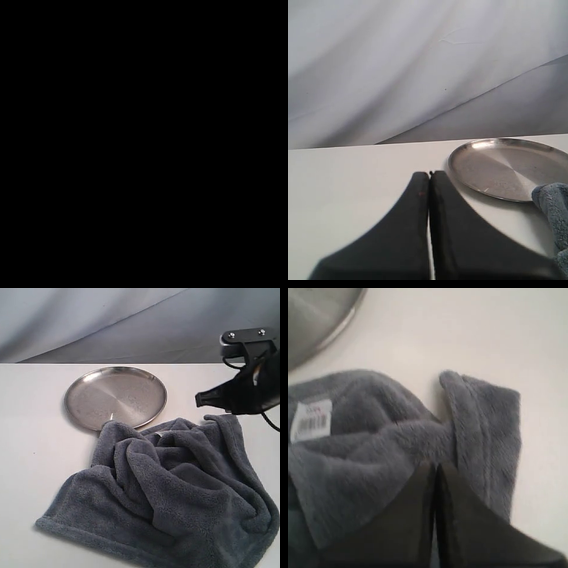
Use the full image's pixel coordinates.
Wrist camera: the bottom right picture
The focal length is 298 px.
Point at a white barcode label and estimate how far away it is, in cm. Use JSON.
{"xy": [313, 420], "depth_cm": 24.1}
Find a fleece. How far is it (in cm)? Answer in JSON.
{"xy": [372, 445], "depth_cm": 21.7}
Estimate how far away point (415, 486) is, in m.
0.09
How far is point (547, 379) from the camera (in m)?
0.28
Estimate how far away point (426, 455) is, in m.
0.22
